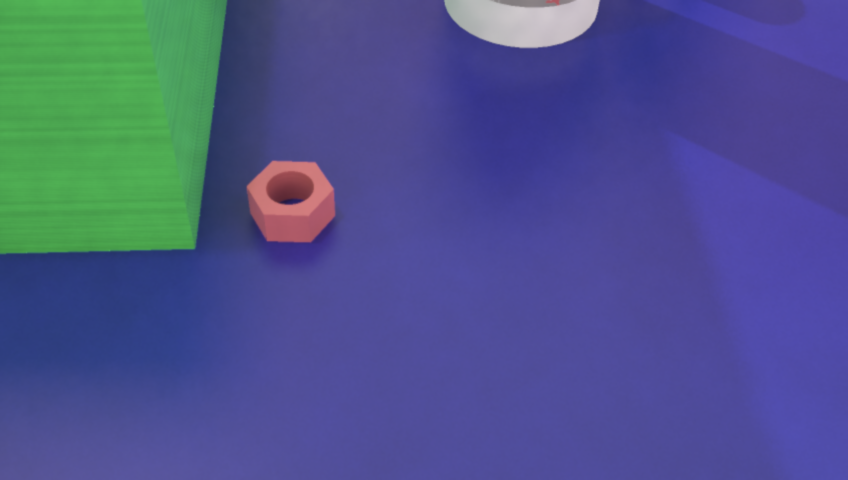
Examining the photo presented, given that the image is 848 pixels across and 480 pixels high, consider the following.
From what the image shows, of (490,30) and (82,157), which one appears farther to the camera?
(490,30)

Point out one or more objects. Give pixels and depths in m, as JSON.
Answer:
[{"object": "nut", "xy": [291, 187], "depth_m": 0.262}]

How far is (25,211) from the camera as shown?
0.24 metres

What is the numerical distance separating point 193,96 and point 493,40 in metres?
0.10

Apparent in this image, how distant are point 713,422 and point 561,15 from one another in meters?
0.14

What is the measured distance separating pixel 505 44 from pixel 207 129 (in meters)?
0.10

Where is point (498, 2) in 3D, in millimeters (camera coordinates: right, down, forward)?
(23, -72, 302)

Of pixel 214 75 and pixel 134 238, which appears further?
pixel 214 75

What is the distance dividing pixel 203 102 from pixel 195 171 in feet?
0.08

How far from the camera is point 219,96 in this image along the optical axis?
0.959 ft

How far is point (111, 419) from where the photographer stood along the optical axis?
8.60 inches

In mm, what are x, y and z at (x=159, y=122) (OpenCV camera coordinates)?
(-59, -26, 221)

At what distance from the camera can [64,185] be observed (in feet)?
0.77

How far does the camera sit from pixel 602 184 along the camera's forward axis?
0.27m

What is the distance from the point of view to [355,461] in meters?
0.21

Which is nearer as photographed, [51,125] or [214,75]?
[51,125]

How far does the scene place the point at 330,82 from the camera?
0.978 ft

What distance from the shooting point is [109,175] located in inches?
9.13
